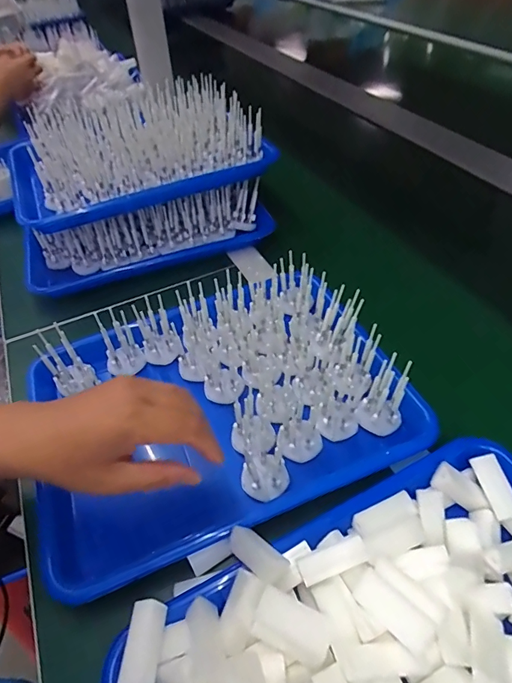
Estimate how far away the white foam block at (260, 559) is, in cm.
29.2
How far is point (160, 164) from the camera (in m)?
0.53
